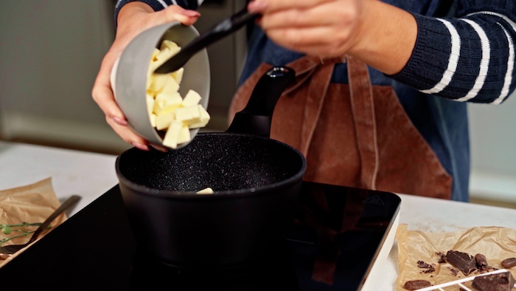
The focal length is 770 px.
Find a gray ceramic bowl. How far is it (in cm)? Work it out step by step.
Location: (138, 77)
Edges: (127, 122), (188, 26)
Span in the image = sqrt((188 - 127)^2 + (122 - 26)^2) = 114 px
True span: about 10.0 cm
Distance from the camera = focal length * true span / span in the image = 770 * 10.0 / 114 = 67.5 cm
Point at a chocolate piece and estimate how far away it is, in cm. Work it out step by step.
Location: (461, 261)
Edges: (446, 253), (476, 268)
Span in the image = sqrt((476 - 446)^2 + (268 - 253)^2) = 34 px
True span: about 3.3 cm
Distance from the camera = focal length * true span / span in the image = 770 * 3.3 / 34 = 74.7 cm
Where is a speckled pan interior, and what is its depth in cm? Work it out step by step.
Location: (213, 164)
Edges: (117, 170), (301, 159)
Span in the image = sqrt((301 - 117)^2 + (170 - 159)^2) = 184 px
True span: about 19.1 cm
Distance from the camera = focal length * true span / span in the image = 770 * 19.1 / 184 = 79.9 cm
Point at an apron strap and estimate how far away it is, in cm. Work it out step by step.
Location: (364, 121)
Edges: (355, 59), (373, 189)
Span in the image = sqrt((373 - 355)^2 + (189 - 59)^2) = 131 px
True span: about 16.6 cm
Distance from the camera = focal length * true span / span in the image = 770 * 16.6 / 131 = 97.6 cm
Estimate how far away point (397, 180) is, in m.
1.041
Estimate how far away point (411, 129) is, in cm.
99.2
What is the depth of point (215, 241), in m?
0.666
